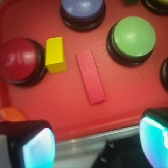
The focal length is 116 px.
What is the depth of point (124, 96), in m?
0.213
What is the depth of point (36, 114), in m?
0.204
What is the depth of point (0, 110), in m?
0.183
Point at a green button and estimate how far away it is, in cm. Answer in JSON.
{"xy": [133, 38], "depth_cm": 18.8}
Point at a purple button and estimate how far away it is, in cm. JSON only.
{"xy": [82, 11], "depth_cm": 19.4}
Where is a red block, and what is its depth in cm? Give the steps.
Pixel: (90, 76)
Endpoints: (82, 50), (98, 102)
Size in pixels = √((98 - 82)² + (102 - 50)²) = 54 px
True size ≈ 9.4 cm
Depth = focal length × true size / size in pixels = 116 × 9.4 / 54 = 20.2 cm
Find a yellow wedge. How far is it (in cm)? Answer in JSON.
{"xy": [56, 55], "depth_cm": 19.6}
